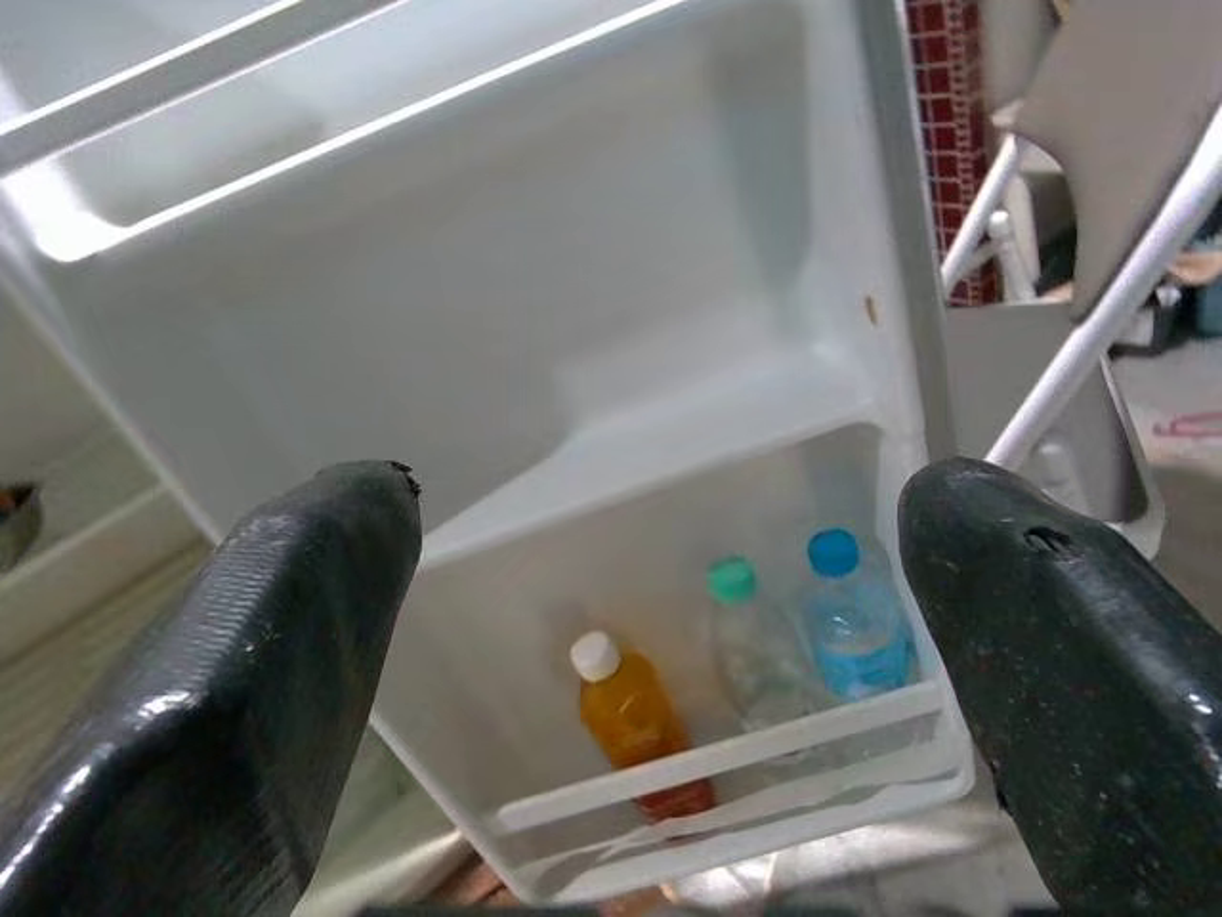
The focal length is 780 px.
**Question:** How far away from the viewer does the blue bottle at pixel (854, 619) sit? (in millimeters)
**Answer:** 512

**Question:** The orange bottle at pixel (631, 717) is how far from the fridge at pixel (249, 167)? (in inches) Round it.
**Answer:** 16

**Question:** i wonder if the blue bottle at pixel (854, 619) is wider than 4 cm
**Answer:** yes

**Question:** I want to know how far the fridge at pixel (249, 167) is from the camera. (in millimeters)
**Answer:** 348

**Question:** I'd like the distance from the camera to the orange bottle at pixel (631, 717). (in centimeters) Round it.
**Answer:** 55

